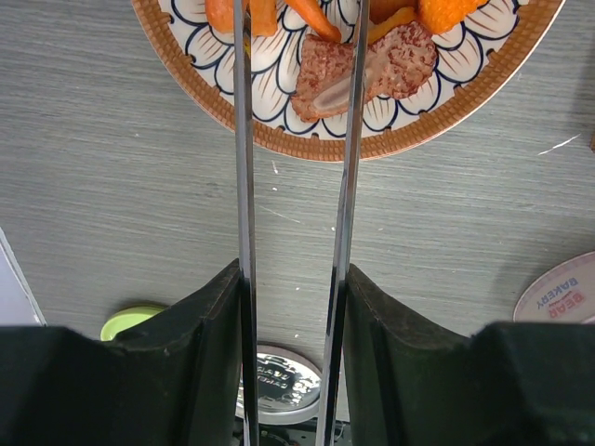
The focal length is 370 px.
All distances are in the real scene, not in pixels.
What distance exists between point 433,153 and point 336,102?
8.8cm

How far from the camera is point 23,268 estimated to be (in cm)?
35.0

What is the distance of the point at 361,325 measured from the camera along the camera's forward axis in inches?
3.60

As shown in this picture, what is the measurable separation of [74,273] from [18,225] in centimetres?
6.4

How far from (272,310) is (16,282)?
0.26 metres

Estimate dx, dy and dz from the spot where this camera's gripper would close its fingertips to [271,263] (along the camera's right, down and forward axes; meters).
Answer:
(-0.021, 0.016, 0.164)

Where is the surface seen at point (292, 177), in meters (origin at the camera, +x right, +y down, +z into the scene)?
(-0.004, -0.034, 0.266)

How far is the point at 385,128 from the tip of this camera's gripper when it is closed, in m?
0.11

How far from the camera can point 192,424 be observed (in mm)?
72

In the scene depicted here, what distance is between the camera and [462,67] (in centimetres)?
19.1

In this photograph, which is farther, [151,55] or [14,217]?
[14,217]

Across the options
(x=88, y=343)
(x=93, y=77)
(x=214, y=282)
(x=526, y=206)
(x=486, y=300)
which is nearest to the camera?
(x=88, y=343)

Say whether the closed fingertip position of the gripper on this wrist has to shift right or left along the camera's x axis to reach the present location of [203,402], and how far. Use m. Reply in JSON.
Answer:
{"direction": "left", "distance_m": 0.017}

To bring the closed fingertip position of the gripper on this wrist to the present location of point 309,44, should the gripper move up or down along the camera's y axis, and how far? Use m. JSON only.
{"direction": "up", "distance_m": 0.112}

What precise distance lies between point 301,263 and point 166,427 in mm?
249

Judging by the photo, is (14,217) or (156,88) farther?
(14,217)

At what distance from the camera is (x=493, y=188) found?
10.00 inches

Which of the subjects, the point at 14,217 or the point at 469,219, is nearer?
the point at 469,219

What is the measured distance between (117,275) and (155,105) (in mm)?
177

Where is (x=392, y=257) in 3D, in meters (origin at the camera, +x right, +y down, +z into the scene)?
(0.077, 0.027, 0.297)

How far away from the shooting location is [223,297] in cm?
10.0

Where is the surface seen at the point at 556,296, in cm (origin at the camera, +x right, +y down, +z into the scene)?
(19.5, 5.5, 27.3)

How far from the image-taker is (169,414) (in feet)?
0.20

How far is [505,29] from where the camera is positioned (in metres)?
0.18

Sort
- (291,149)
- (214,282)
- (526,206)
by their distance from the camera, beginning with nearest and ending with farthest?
1. (214,282)
2. (291,149)
3. (526,206)

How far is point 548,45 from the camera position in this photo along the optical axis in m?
0.20

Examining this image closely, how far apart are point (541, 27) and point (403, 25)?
0.06 m
